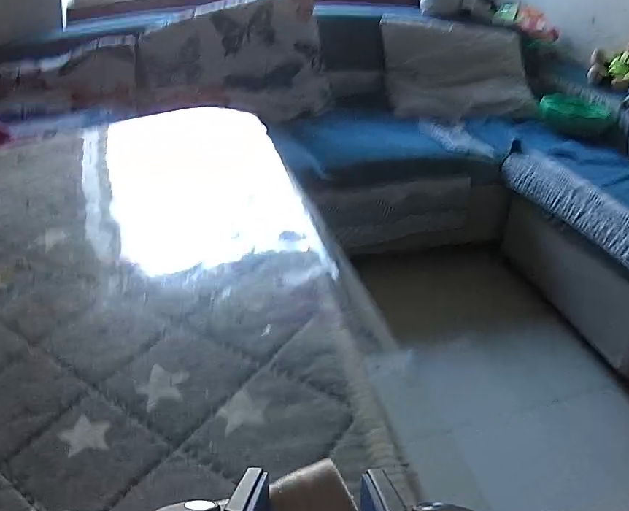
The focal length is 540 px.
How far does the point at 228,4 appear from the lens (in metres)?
1.699

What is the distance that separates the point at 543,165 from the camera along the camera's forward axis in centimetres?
143.0

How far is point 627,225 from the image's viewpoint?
115.0 centimetres

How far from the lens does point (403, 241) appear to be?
5.059ft

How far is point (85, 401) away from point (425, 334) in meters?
1.187

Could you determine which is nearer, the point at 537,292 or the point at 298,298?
the point at 298,298

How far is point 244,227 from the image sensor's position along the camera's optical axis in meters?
0.345

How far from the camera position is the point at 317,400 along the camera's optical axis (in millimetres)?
211

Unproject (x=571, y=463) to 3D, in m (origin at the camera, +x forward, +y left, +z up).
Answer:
(0.963, -0.539, -0.411)

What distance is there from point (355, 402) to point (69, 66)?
175.8cm

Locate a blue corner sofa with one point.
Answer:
(423, 145)

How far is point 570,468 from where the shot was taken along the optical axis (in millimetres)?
950

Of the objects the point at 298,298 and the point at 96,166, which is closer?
the point at 298,298

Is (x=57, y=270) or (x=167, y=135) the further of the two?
(x=167, y=135)

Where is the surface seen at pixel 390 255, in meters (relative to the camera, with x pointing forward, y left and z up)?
(1.653, -0.232, 0.001)

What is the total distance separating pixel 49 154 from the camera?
50.3 cm

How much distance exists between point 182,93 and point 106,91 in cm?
25.6

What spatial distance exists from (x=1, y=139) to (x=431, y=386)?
1.358 m
